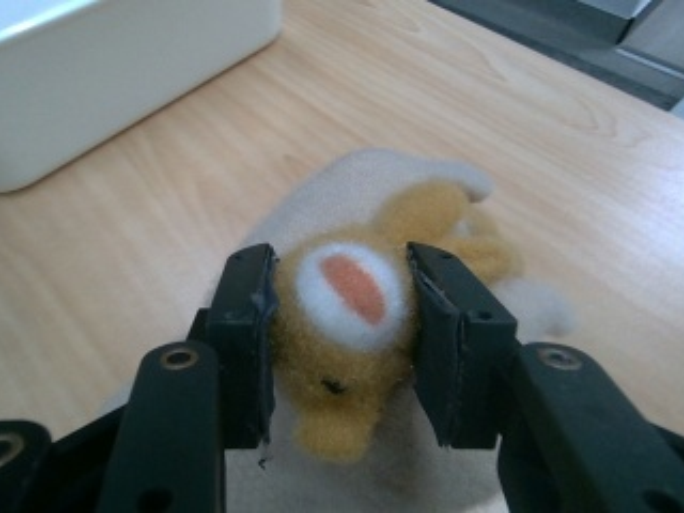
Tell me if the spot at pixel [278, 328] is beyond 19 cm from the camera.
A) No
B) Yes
A) No

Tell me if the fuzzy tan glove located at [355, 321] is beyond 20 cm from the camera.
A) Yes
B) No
B) No

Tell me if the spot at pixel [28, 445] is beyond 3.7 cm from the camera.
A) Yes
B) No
A) Yes

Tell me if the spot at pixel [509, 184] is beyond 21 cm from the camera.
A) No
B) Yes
B) Yes

